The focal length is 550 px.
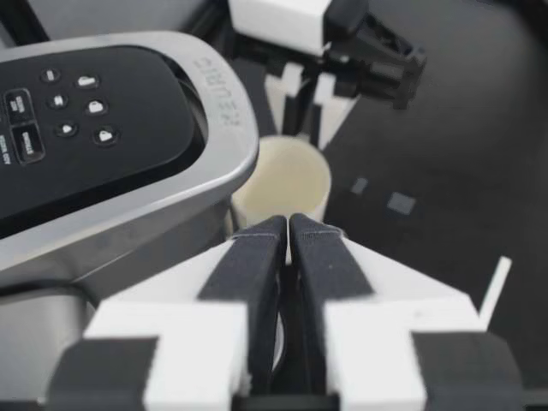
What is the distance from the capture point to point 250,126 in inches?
9.23

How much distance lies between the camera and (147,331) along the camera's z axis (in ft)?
0.201

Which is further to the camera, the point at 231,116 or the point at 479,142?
the point at 479,142

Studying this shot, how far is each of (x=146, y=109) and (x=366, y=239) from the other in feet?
1.053

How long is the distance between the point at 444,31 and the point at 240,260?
591 mm

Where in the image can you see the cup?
(282, 181)

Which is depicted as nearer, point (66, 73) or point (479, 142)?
point (66, 73)

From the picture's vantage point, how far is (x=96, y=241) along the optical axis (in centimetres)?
20.5

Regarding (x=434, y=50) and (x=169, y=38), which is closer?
(x=169, y=38)

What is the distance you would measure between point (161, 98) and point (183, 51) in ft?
0.107

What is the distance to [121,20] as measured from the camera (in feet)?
1.705

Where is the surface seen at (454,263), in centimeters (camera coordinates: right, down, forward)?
(14.8, 5.5, 49.4)

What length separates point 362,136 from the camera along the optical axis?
0.561 m

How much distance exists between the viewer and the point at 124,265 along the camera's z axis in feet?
0.757

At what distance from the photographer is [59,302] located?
0.207 meters

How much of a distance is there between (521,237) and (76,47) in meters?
0.414

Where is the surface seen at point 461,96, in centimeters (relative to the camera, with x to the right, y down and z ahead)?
(17.9, -11.2, 57.5)

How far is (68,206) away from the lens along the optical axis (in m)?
0.203
